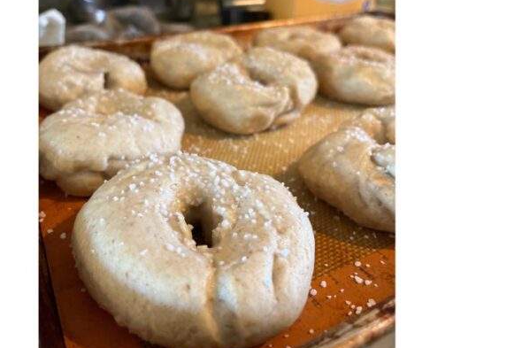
Estimate how far from the lens the bagel located at <188, 269> is. -> 212 mm from the camera.
